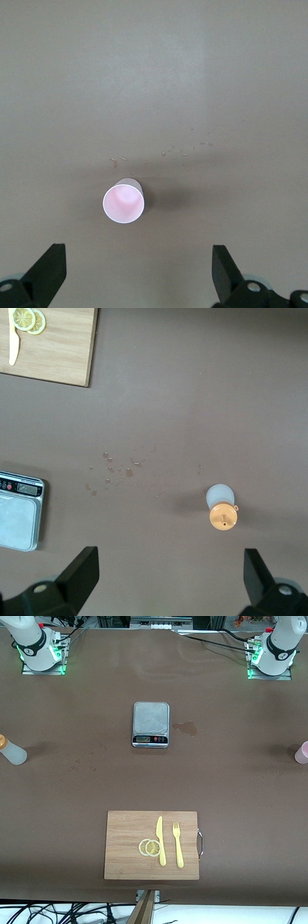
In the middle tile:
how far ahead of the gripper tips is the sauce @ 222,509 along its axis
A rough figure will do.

12in

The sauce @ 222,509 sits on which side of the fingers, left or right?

Right

